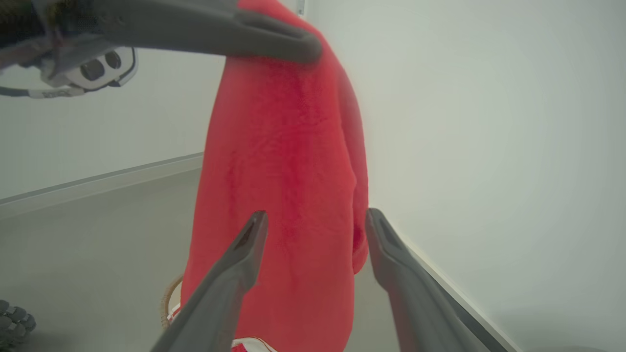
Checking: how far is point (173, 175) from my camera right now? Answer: Around 30.2 inches.
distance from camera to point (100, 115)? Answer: Around 22.7 inches.
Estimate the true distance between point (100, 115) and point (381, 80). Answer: Around 26.8 inches.
